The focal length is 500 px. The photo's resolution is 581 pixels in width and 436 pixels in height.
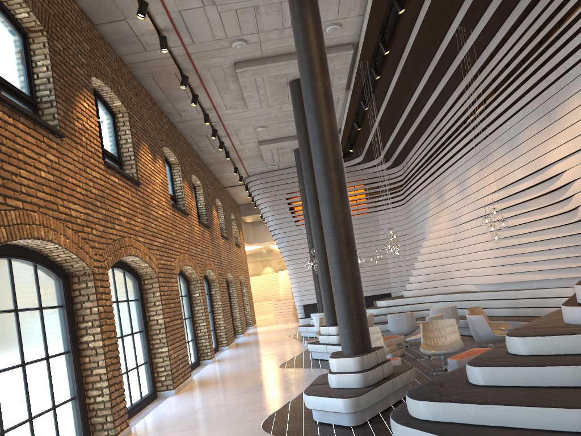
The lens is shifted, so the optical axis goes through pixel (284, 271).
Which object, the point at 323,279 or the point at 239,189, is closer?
the point at 323,279

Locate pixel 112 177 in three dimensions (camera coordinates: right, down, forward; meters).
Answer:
(-2.62, -1.44, 7.59)

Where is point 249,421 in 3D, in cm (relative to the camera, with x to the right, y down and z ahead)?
(-46, 193, 647)

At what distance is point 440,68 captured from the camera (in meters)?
10.2

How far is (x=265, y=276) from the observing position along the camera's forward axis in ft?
124

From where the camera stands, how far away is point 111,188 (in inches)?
295

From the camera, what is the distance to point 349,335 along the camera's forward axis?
240 inches

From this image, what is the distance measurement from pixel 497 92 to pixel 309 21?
4431 millimetres

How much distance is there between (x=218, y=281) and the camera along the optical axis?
15858 mm

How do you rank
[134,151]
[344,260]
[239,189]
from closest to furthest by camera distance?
1. [344,260]
2. [134,151]
3. [239,189]

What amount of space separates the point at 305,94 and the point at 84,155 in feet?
9.95

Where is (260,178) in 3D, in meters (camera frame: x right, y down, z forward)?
(-0.94, -3.59, 19.21)

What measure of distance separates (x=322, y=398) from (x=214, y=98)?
8075mm

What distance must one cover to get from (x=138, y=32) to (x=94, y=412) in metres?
6.01

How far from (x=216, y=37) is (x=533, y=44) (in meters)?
5.13

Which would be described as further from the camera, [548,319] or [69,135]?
[69,135]

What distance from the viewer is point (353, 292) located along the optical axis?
6105mm

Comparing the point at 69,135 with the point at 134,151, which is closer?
the point at 69,135

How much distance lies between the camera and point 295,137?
1510 centimetres

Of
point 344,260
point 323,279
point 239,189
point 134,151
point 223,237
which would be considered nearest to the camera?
point 344,260

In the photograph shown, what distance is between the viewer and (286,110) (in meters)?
12.8

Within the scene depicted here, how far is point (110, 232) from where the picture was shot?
283 inches

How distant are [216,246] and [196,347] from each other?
4554mm
